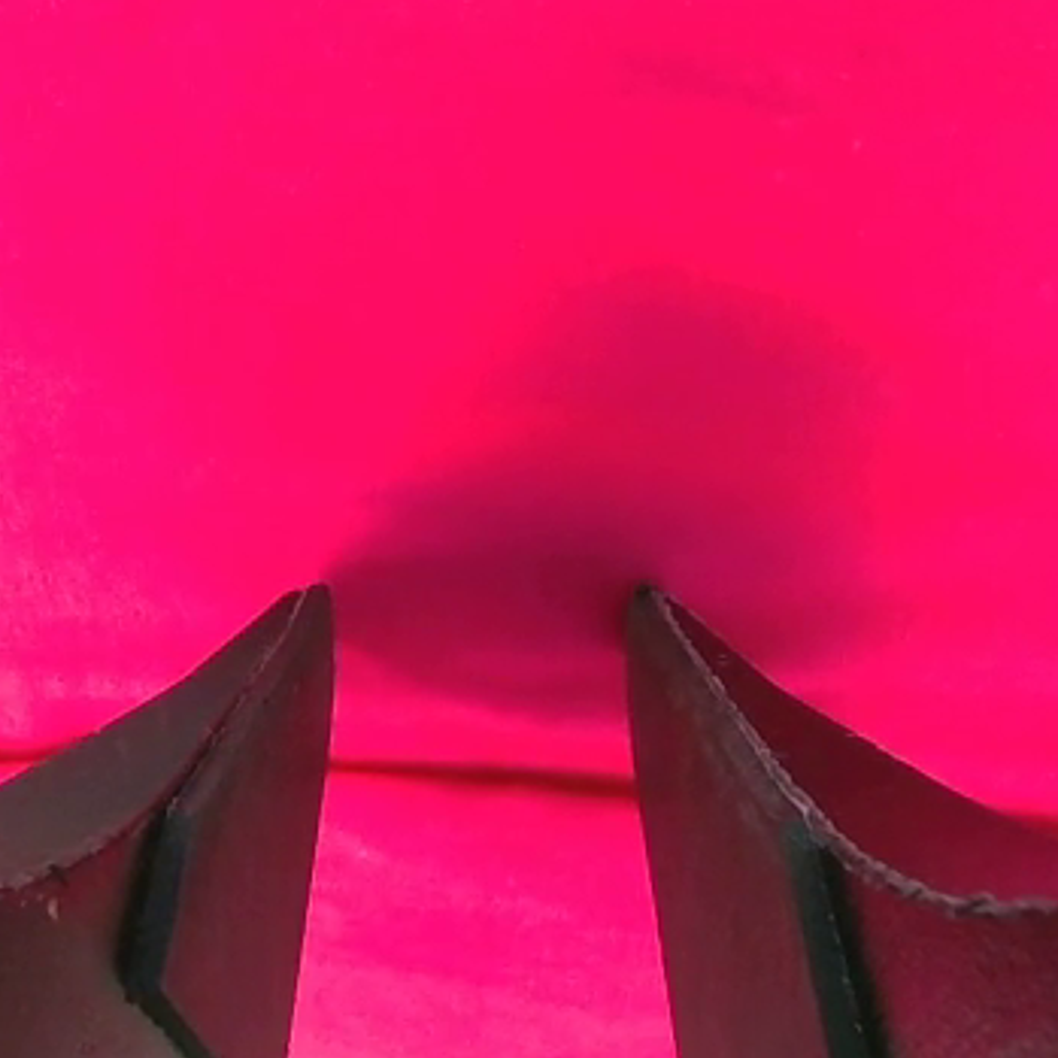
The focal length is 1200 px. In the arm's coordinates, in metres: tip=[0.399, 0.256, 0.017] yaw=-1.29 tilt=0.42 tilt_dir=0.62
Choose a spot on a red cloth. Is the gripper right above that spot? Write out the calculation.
Red cloth: at (71, 231)
Spot straight below the gripper: (479, 612)
Error right in the image ≈ -0.044 m
Error up in the image ≈ 0.048 m
Image right, in the arm's axes = (cos(yaw), sin(yaw)) = (cos(-1.29), sin(-1.29)) = (0.277, -0.961)
Image up, in the arm's axes = (-sin(yaw), cos(yaw)) = (0.961, 0.277)
Move = error right * image right + error up * image up = -0.044 * (0.277, -0.961) + 0.048 * (0.961, 0.277) = (0.034, 0.056) m
Goal = tip + move = (0.399, 0.256) + (0.034, 0.056) = (0.433, 0.312) m
Distance to move = sqrt(0.034^2 + 0.056^2) = 0.066 m
Lined up (within 0.02 m)? 0.066 >= 0.02, so no
